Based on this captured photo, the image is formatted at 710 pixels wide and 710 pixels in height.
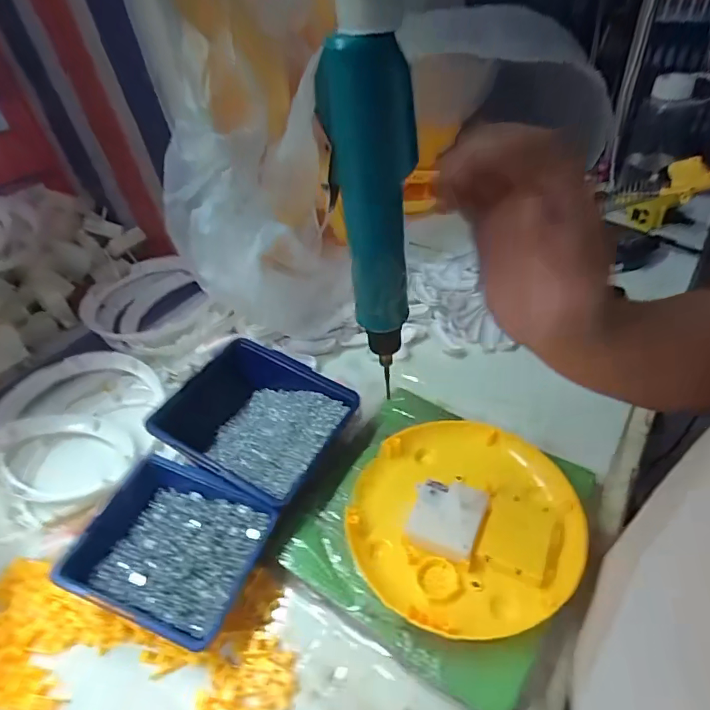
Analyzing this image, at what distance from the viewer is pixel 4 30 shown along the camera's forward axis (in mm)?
645

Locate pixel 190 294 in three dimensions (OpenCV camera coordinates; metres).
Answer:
(-0.230, -0.085, 0.661)

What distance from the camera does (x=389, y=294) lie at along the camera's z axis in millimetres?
288

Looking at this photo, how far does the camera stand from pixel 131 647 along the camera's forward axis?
0.37 m

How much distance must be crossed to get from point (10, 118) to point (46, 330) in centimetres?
36.4

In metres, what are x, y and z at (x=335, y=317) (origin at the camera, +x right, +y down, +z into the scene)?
(-0.025, -0.049, 0.612)

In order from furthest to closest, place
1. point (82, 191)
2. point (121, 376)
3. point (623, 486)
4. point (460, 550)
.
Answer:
1. point (82, 191)
2. point (121, 376)
3. point (623, 486)
4. point (460, 550)

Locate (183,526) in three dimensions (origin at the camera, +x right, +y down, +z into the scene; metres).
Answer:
(-0.149, 0.150, 0.409)

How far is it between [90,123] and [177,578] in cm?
64.1

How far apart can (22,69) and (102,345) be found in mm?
430

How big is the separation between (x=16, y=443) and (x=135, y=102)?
42.8cm

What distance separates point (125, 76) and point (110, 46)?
0.03 meters

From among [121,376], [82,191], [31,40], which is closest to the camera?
[121,376]

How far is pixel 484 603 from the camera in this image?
0.35m

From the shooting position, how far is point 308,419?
18.75 inches

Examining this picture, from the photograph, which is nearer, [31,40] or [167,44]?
[167,44]

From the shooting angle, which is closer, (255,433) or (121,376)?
(255,433)

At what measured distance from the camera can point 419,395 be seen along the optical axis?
534 millimetres

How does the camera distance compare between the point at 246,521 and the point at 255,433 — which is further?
the point at 255,433

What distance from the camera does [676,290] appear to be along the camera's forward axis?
695 mm

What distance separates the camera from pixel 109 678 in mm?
358

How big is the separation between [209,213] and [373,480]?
1.076 feet

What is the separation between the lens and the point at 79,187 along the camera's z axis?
0.80 m
